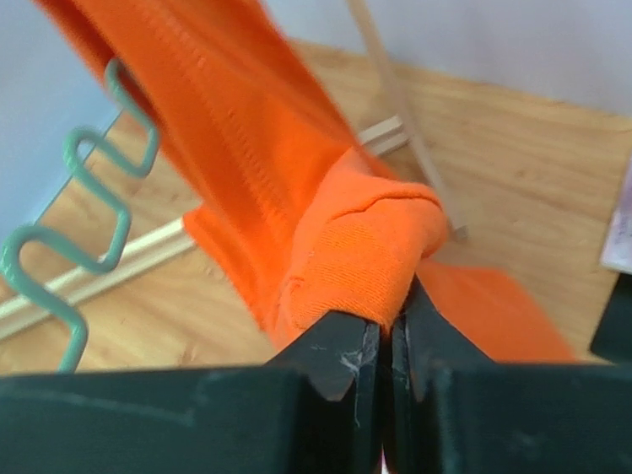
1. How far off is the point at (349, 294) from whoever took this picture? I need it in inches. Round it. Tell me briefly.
Maybe 4 in.
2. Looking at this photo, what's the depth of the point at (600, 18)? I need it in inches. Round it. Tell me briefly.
Its depth is about 17 in.
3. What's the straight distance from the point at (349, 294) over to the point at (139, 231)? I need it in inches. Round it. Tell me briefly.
Around 25 in, point to point.
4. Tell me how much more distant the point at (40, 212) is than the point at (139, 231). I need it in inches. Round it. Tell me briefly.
Close to 4 in.
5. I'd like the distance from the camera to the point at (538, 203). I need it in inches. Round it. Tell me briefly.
Roughly 20 in from the viewpoint.
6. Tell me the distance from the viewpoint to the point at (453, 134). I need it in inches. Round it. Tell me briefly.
Somewhere near 23 in.
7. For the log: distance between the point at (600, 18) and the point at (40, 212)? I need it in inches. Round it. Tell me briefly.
My estimate is 29 in.
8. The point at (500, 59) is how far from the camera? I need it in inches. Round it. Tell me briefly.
I'd estimate 21 in.
